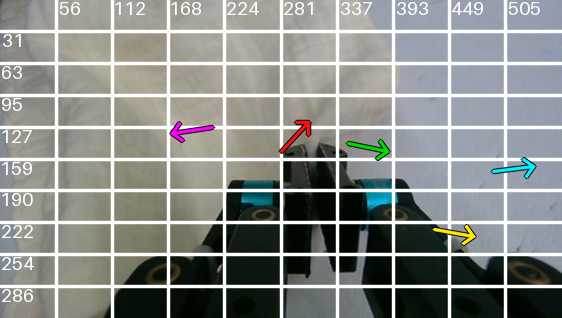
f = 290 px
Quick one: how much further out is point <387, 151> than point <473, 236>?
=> around 2.1cm
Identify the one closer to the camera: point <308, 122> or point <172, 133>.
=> point <308, 122>
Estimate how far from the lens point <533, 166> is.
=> around 13.2cm
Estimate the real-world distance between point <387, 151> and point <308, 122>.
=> around 4.7cm
